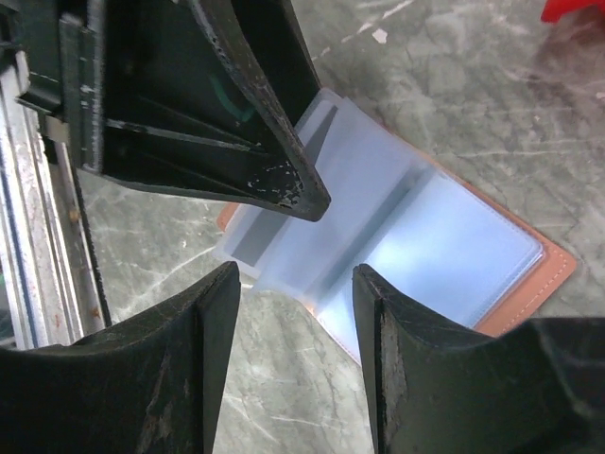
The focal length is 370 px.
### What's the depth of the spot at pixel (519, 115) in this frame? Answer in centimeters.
The spot at pixel (519, 115) sits about 16.9 cm away.

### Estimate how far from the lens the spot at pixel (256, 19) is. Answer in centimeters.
14.2 cm or so.

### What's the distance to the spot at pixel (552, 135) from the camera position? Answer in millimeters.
About 164 mm from the camera.

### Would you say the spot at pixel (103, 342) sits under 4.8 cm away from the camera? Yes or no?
no

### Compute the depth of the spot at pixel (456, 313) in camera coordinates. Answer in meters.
It's 0.169 m away.

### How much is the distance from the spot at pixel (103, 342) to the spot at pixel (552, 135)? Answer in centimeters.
I'd say 18.6 cm.

